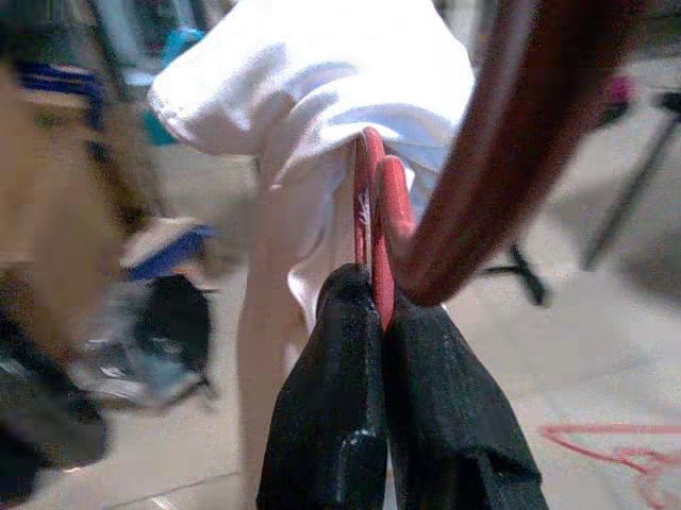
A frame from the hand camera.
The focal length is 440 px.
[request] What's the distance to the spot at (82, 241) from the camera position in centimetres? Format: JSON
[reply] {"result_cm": 86}
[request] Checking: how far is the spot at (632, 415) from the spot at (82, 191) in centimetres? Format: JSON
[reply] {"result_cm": 121}
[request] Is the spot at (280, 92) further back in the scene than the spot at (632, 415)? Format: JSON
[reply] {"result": false}
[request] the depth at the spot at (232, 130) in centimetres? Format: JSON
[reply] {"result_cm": 16}
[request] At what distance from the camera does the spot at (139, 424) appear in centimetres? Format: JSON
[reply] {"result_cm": 88}
